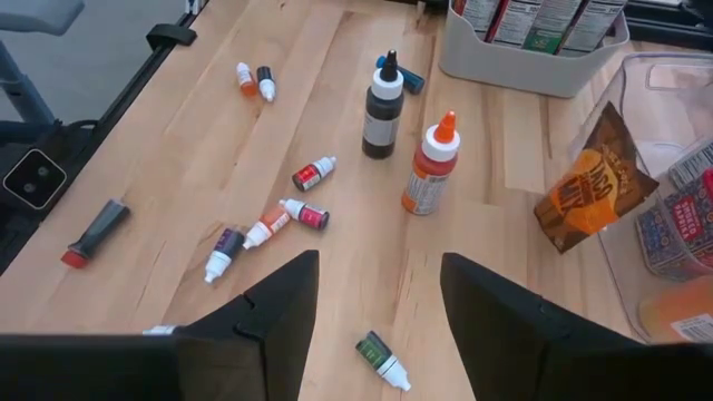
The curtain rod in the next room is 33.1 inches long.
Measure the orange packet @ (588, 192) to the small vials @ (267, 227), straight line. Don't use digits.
Twenty-seven centimetres.
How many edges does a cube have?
A cube has 12 edges.
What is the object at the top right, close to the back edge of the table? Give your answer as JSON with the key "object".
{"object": "light grey bin holding several packages"}
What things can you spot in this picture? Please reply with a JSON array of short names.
["wooden tabletop", "small bottles with white caps", "black bottle with a white and black top", "orange bottle with a white and orange top", "dark tube with a red cap", "blue cylindrical object", "orange and brown packet", "grey bin holding packages", "clear plastic container", "black gripper fingers"]
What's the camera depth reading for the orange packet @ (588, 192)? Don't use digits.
Twenty-nine centimetres.
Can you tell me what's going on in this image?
A black gripper hangs over a light wooden table scattered with small bottles, two larger squeeze bottles, a crinkly packet and some containers.
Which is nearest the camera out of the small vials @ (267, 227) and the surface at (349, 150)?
The small vials @ (267, 227).
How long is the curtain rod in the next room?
33.1 inches
